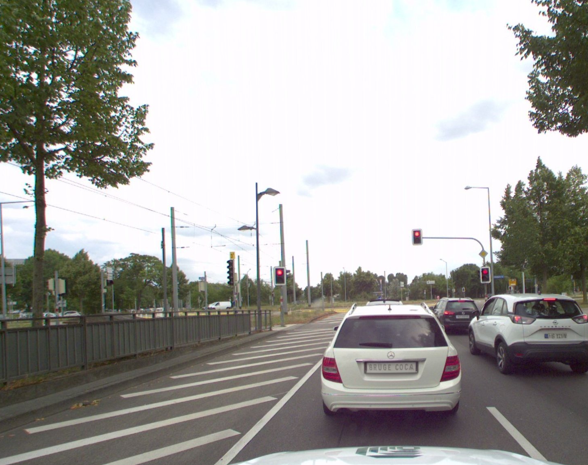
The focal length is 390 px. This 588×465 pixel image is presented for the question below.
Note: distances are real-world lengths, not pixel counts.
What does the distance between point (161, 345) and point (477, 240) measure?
744 inches

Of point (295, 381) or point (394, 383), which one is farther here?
point (295, 381)

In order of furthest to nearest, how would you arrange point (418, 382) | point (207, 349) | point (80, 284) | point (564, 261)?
point (80, 284)
point (564, 261)
point (207, 349)
point (418, 382)

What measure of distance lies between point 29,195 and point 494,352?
29.0 ft

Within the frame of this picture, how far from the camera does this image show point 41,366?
22.4 feet

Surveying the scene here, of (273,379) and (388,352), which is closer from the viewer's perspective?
(388,352)

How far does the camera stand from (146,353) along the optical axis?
31.8 feet

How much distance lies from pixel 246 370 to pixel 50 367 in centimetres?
329

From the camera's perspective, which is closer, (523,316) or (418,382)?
(418,382)

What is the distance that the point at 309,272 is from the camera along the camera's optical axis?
51382 mm

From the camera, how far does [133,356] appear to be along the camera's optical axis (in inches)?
360

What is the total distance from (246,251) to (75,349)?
15060mm

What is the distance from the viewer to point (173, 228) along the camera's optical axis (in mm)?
33270

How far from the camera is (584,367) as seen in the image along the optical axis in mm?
6284

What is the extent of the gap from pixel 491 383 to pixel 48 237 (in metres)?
8.05

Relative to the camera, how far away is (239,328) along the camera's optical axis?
48.4ft

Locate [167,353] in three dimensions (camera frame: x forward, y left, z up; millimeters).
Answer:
(9754, 2845, -2830)

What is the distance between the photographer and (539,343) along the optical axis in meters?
6.26

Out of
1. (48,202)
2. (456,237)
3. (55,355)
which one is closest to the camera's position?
(55,355)

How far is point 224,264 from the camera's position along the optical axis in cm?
2214

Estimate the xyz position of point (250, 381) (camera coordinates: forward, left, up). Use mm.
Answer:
(7411, 771, -2746)

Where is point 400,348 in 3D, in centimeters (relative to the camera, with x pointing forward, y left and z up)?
(410, -118, -125)

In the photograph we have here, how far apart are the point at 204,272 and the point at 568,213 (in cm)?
3057
